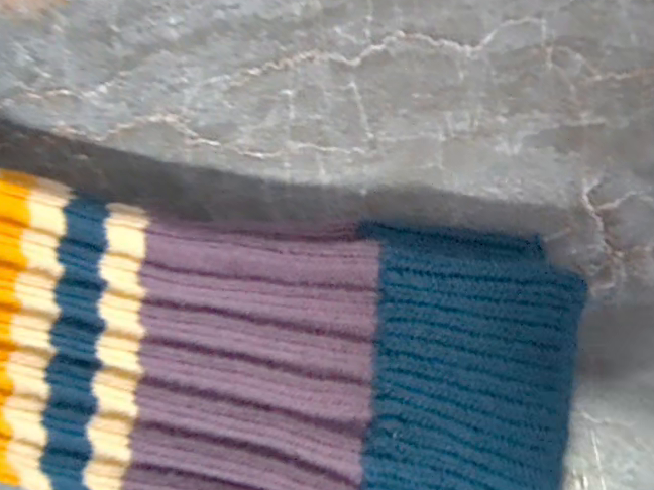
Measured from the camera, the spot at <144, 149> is 17.5 centimetres away.
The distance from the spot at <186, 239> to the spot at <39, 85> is 6.1 centimetres.
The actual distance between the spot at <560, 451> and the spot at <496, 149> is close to 6.0 centimetres.
